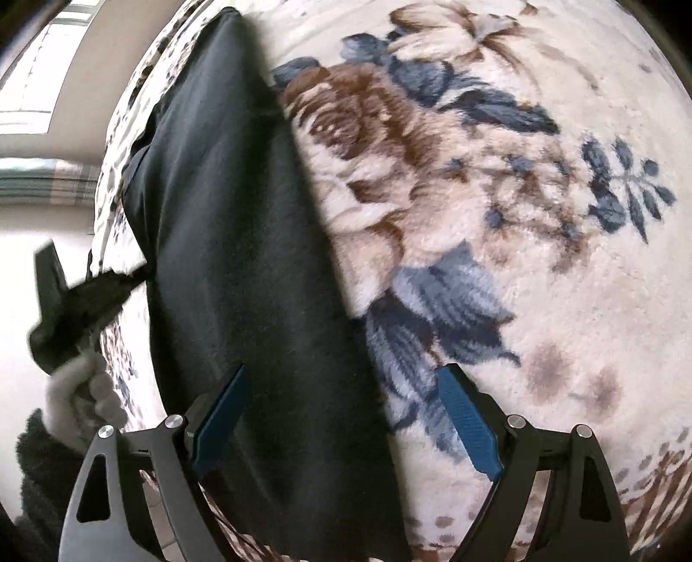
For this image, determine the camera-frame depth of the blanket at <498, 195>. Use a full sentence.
The photo places the blanket at <498, 195> at a depth of 4 inches.
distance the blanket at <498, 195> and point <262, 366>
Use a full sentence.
From the blanket at <498, 195> to point <262, 366> it is 7 inches.
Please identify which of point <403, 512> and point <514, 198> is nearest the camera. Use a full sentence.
In the depth comparison of point <403, 512> and point <514, 198>, the closer one is point <514, 198>.
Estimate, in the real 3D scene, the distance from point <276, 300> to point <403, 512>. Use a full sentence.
A straight line from point <276, 300> to point <403, 512> would be 6 inches long.
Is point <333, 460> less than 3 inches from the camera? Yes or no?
no
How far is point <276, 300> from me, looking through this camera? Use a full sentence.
Relative to the camera, point <276, 300> sits at a depth of 6 inches.
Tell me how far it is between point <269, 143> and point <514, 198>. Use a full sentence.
Taking depth into account, point <269, 143> and point <514, 198> are 6 inches apart.
